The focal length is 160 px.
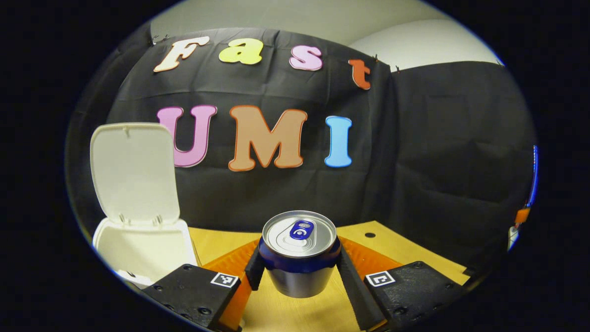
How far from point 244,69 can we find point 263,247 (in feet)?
2.539

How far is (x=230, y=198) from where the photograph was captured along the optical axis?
0.629 metres

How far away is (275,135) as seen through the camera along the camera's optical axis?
0.640 meters

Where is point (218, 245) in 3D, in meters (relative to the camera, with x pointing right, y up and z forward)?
(-0.305, -0.354, 0.492)

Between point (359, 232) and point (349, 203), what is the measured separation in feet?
0.603

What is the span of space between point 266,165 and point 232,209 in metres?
0.276

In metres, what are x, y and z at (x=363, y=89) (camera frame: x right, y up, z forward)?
(0.401, 0.509, 0.760)

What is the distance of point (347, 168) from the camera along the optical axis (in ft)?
2.458

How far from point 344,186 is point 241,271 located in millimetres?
729

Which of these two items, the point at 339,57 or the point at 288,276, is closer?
the point at 288,276

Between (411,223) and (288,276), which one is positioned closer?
(288,276)

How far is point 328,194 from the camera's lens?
74.6cm

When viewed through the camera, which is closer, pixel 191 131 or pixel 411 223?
pixel 191 131

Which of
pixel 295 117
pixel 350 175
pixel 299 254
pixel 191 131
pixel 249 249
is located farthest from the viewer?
pixel 350 175

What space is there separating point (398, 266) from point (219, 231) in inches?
28.31

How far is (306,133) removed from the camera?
2.245 ft

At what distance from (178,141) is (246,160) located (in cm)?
32.0

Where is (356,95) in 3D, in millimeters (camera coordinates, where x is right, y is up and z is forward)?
(338, 446, 745)

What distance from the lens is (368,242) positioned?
55.3cm

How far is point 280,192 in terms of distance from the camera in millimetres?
702

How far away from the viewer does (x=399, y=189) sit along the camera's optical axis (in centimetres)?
76.2

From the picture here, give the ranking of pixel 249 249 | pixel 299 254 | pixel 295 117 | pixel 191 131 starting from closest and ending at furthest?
pixel 299 254
pixel 249 249
pixel 191 131
pixel 295 117

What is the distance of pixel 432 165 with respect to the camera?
0.696 m
